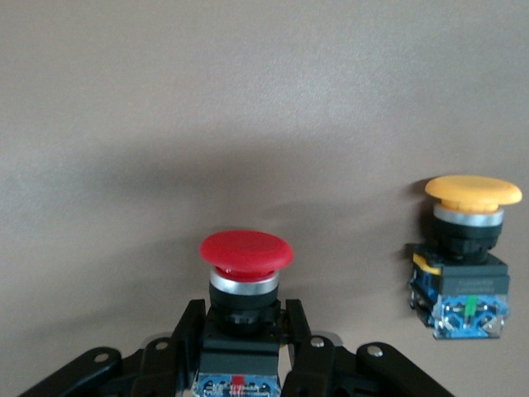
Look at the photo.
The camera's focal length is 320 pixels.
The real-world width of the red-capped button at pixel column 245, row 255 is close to 0.036m.
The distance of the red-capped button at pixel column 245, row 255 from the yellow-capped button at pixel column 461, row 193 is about 0.102m.
